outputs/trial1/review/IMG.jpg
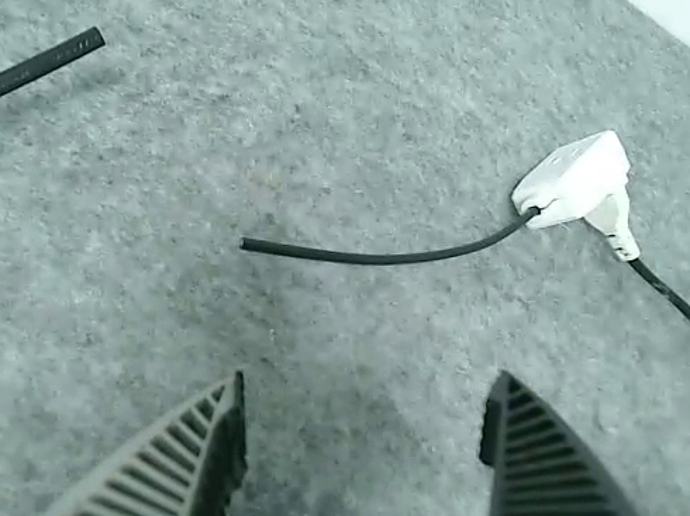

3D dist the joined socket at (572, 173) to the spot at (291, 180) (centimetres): 11.4
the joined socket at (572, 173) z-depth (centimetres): 25.9
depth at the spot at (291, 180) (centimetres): 22.3
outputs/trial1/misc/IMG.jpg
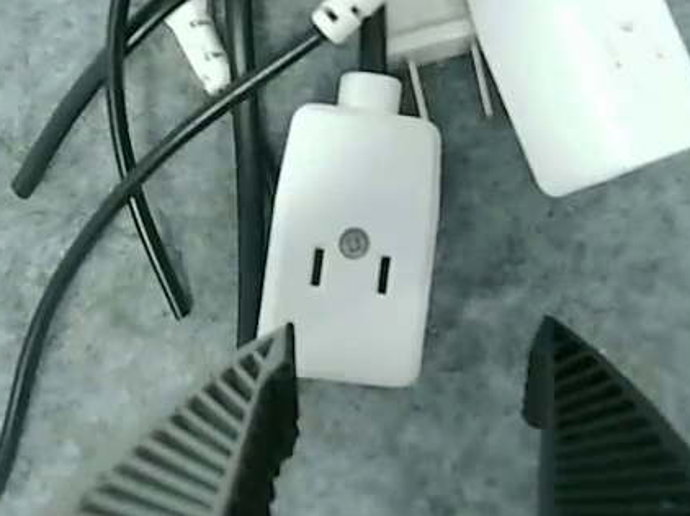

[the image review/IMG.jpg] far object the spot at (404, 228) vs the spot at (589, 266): spot at (589, 266)
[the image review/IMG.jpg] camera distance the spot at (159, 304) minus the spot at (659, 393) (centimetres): -10.0
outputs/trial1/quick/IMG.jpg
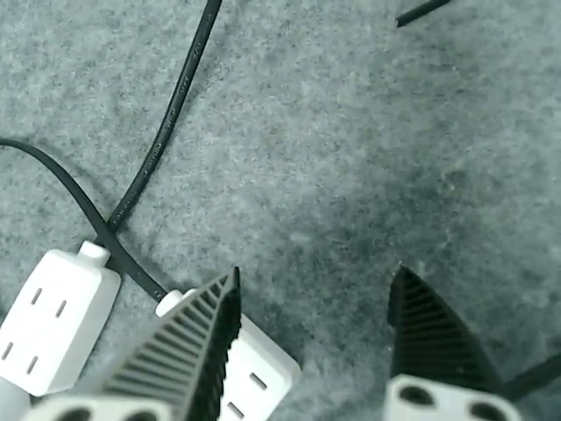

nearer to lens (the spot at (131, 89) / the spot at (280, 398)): spot at (280, 398)
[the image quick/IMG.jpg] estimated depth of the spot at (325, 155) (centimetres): 16.0
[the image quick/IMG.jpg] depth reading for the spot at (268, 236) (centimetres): 15.9
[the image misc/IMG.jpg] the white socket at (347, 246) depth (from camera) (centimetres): 13.3
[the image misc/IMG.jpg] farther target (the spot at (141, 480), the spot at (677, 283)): spot at (677, 283)
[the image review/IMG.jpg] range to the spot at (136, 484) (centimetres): 8.7
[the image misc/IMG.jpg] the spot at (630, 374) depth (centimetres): 14.2
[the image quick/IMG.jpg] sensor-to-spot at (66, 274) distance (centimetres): 15.2
